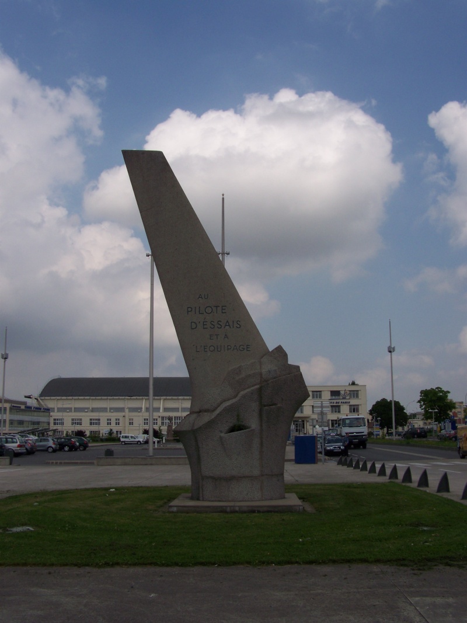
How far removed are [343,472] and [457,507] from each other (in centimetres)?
1174

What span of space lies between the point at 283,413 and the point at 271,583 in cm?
533

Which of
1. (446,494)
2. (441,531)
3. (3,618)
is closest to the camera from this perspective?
(3,618)

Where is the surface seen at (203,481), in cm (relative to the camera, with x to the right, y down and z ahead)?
(-59, 335, 1205)

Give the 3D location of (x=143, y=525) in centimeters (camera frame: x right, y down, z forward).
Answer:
(-154, 364, 1042)

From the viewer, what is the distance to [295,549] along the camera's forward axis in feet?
26.9

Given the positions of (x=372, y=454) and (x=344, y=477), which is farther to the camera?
(x=372, y=454)

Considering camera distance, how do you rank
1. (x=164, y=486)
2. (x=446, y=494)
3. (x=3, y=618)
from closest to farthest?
1. (x=3, y=618)
2. (x=446, y=494)
3. (x=164, y=486)

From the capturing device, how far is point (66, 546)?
8727mm

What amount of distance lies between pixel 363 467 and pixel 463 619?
1886cm

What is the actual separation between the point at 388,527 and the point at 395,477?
33.9 ft

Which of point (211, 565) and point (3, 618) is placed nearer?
point (3, 618)

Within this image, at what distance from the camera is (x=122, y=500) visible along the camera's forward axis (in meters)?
14.0

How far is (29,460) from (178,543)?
33.5 m

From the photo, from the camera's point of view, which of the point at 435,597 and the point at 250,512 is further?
the point at 250,512

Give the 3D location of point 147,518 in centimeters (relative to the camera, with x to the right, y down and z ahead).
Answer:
(-158, 380, 1124)

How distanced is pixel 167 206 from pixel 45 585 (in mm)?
8057

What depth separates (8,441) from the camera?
45.5 meters

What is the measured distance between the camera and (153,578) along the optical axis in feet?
23.1

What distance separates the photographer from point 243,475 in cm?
1191

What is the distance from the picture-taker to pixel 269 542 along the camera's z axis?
28.4ft

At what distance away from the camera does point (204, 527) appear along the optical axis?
32.4 feet

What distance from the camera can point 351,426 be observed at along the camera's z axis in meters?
48.3
